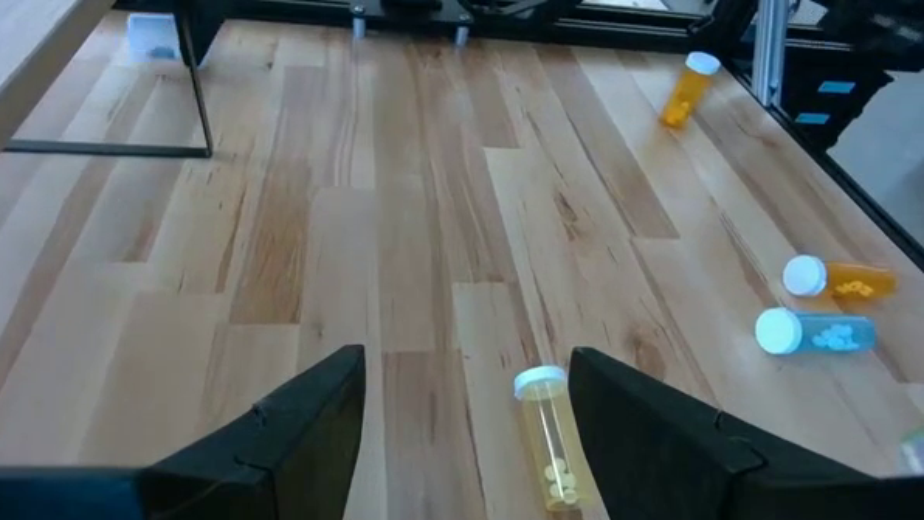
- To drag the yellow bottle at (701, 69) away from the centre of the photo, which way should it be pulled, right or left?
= right
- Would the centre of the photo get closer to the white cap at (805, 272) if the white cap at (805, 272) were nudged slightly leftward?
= yes
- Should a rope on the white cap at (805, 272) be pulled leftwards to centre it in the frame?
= yes
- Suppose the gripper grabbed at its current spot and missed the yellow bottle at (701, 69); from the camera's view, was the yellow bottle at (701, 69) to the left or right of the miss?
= right
